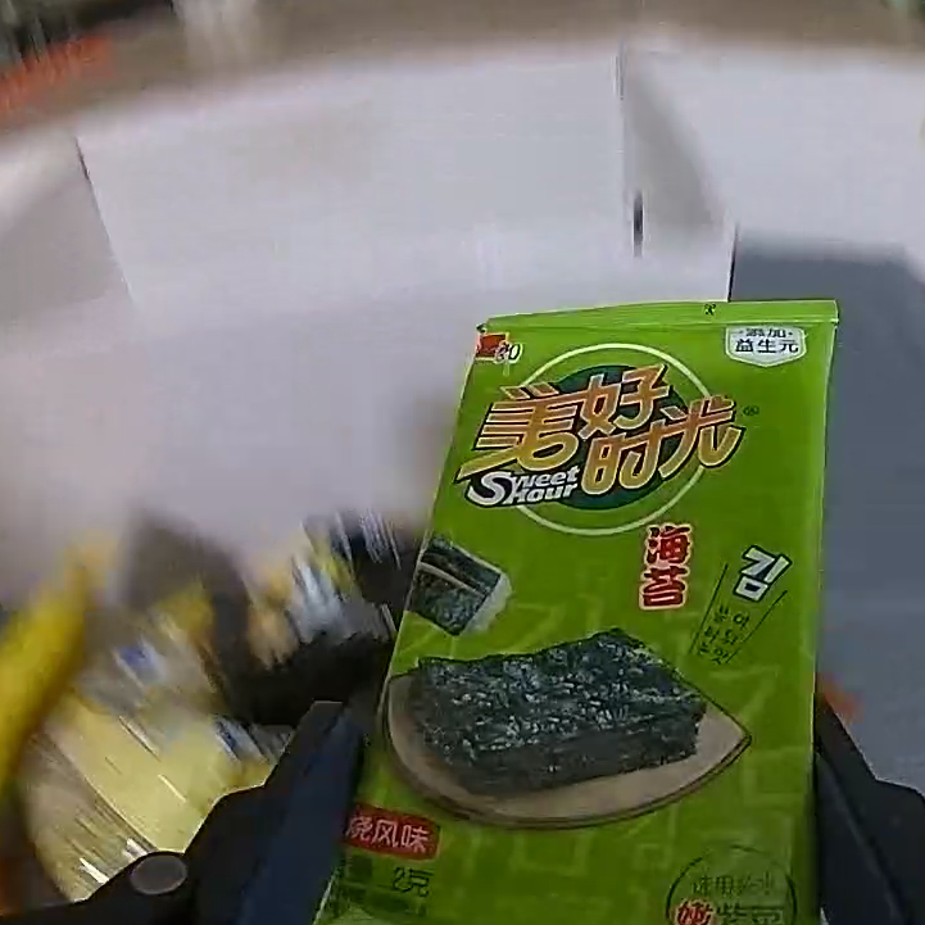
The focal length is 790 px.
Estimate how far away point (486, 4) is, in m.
0.466
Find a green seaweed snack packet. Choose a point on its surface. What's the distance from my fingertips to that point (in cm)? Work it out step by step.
Where the fingertips would meet: at (567, 728), depth ~ 12.9 cm
Green seaweed snack packet: at (580, 826), depth ~ 10.1 cm
Ahead = object depth - fingertip depth = 10.1 - 12.9 = -2.8 cm
Right of the fingertips ~ 0.2 cm
Down from the fingertips ~ 0.6 cm
Total distance = sqrt(ahead**2 + right**2 + down**2) = sqrt((-2.8)**2 + 0.2**2 + 0.6**2) = 2.9 cm
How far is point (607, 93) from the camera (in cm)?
33.5
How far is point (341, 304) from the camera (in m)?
0.187
